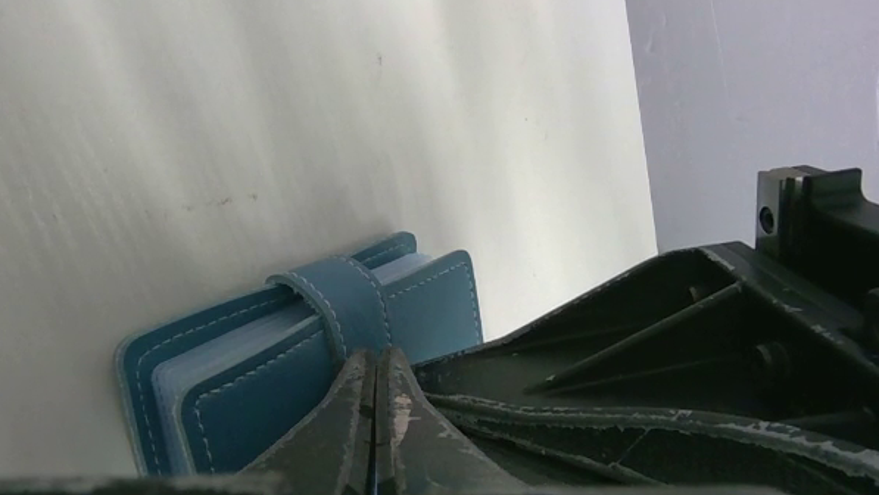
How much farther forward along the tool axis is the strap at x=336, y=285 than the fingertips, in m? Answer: I'd say 0.015 m.
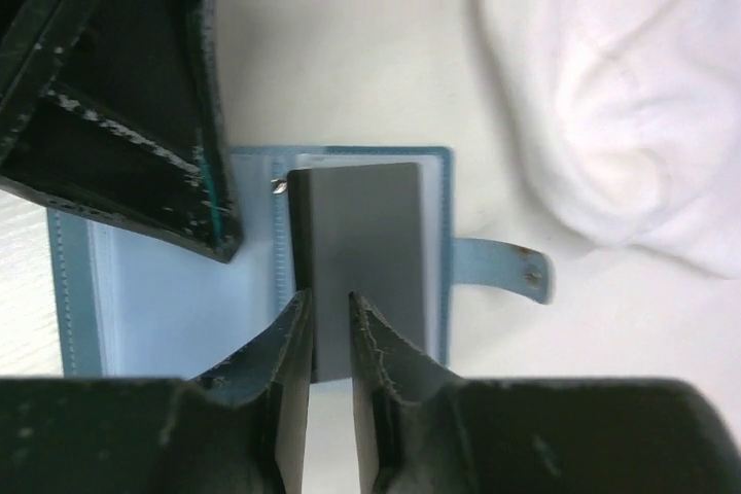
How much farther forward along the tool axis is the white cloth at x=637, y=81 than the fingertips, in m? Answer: I'd say 0.087 m.
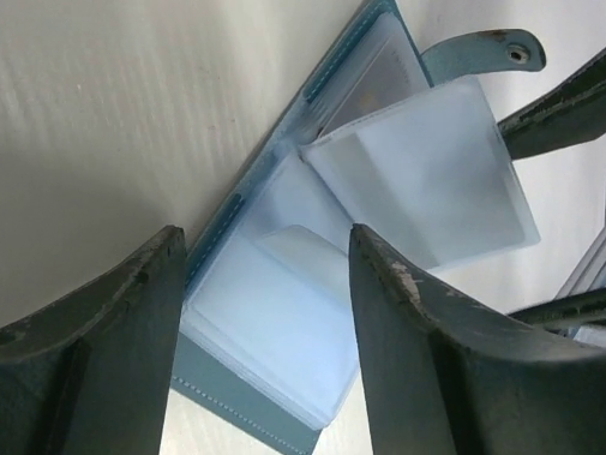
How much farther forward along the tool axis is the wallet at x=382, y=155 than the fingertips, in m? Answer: I'd say 0.030 m.
